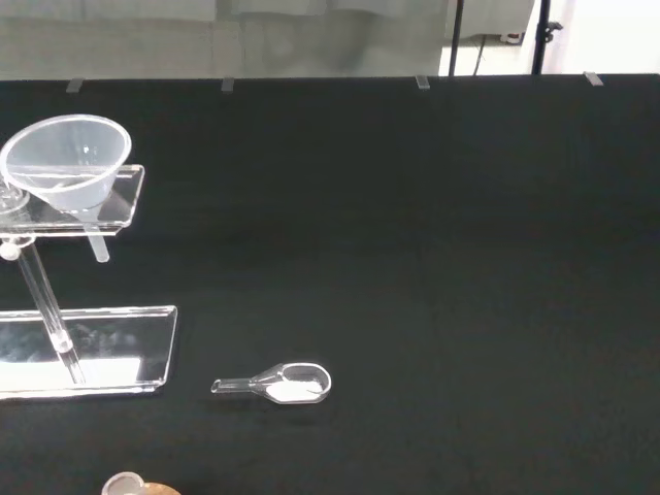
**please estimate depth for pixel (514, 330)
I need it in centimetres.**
63.5

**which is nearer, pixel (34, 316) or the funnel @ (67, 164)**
funnel @ (67, 164)

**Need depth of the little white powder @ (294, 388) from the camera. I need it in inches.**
22.3

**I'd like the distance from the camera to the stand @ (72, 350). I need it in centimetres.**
59.5

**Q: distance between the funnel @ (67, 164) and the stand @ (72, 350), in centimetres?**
19.6

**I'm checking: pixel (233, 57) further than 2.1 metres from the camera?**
Nope.

